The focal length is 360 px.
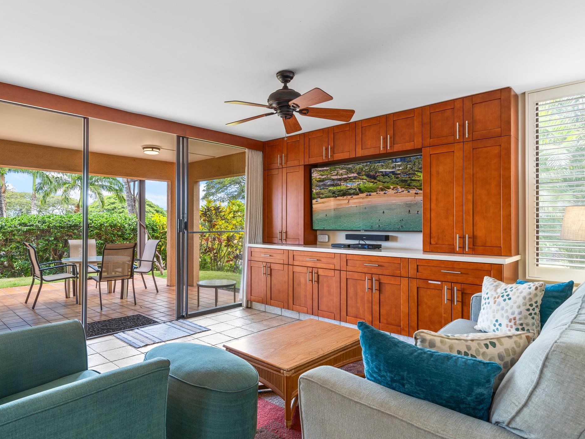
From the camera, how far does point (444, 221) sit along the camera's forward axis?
12.9ft

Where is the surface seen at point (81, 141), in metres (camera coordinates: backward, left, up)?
(-3.70, 2.24, 0.83)

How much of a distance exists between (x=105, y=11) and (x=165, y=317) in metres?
3.61

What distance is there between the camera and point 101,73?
9.78 feet

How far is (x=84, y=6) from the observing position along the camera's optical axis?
207 centimetres

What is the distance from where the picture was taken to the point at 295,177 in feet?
17.2

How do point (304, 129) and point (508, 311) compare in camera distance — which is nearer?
point (508, 311)

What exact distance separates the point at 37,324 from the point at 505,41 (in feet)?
15.5

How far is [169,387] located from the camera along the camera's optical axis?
1.76 m

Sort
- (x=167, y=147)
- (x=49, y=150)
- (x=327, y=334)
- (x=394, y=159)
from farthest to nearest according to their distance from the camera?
(x=167, y=147)
(x=394, y=159)
(x=49, y=150)
(x=327, y=334)

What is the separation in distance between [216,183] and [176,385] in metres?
3.62

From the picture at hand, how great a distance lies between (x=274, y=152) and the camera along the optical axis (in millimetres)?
5480

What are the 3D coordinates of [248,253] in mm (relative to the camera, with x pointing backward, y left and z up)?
(-5375, 676, -504)

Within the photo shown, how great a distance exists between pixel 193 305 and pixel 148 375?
3.68 meters

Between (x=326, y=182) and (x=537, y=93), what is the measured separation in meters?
2.40

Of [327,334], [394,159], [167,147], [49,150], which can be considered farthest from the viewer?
[167,147]

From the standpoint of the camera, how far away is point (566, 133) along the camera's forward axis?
3563 mm

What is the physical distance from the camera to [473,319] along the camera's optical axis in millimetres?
2959

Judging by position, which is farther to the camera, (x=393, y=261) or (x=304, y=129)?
(x=304, y=129)

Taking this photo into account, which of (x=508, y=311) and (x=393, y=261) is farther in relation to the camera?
(x=393, y=261)

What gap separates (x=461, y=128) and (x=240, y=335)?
10.4 feet

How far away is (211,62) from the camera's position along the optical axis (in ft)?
9.40

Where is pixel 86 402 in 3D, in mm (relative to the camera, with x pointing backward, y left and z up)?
(-1088, 657, -581)
